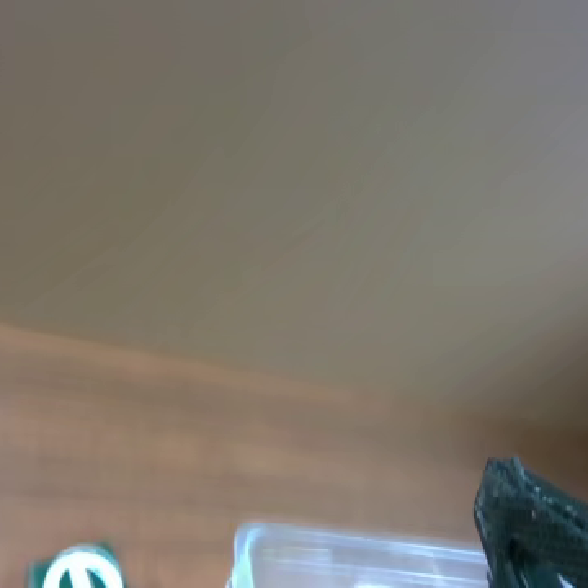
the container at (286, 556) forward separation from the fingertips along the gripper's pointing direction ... 19 centimetres
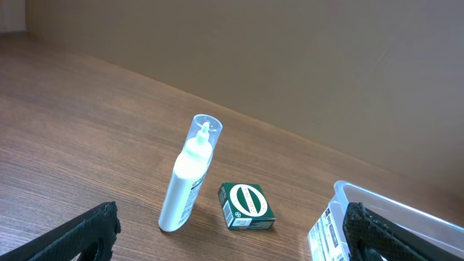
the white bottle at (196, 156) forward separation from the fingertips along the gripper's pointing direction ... 13 centimetres
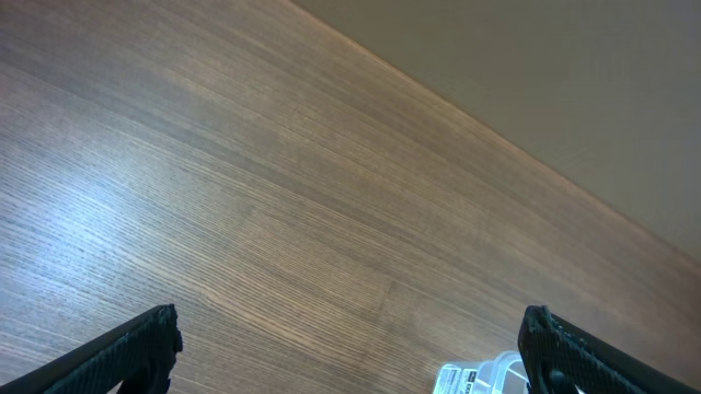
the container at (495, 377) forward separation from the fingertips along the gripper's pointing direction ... 12 centimetres
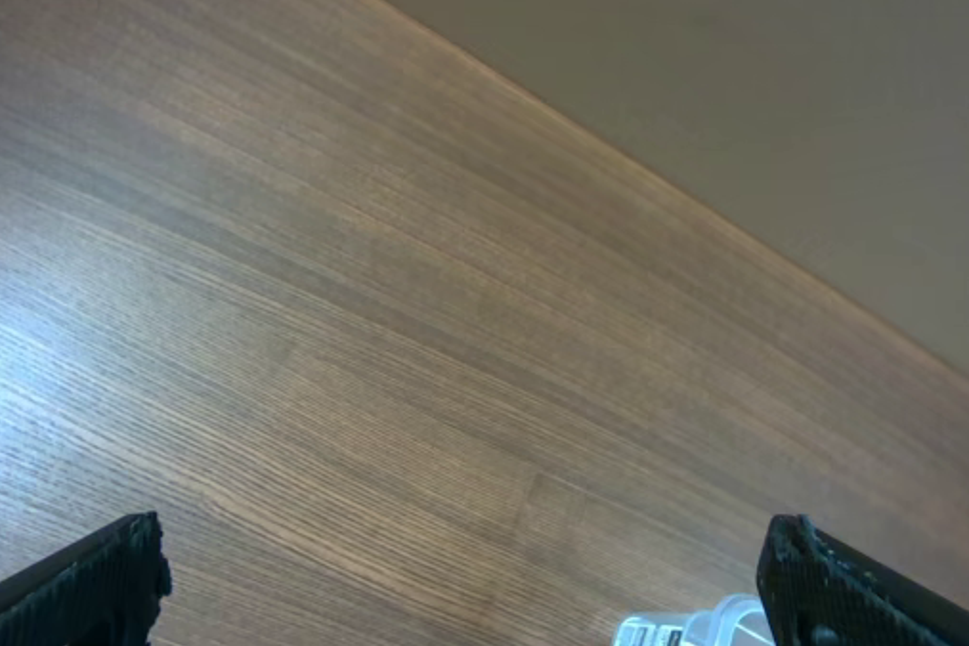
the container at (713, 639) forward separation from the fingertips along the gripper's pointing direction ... 12 centimetres
